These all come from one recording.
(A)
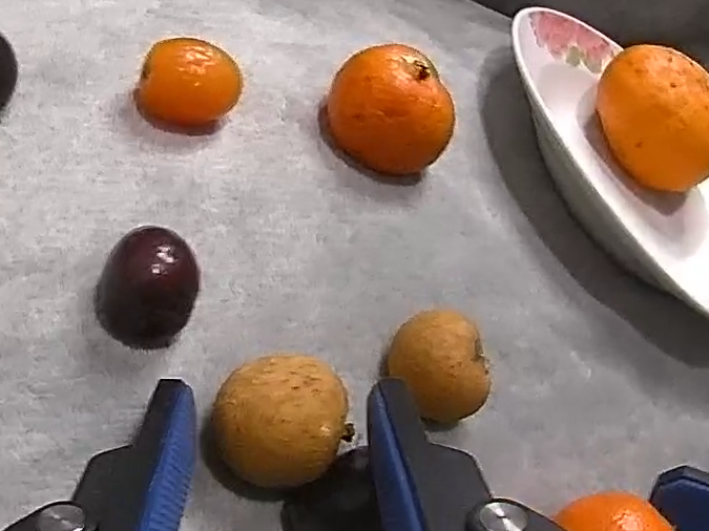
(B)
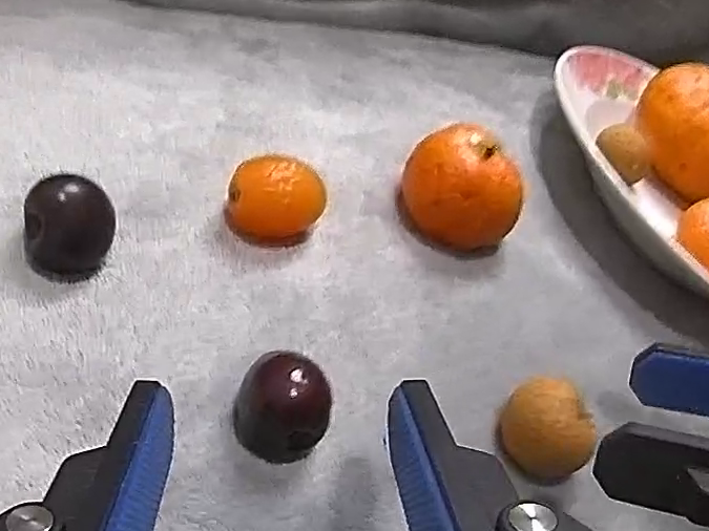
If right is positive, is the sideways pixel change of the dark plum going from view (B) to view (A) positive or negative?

negative

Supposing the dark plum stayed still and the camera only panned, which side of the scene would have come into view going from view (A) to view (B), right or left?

left

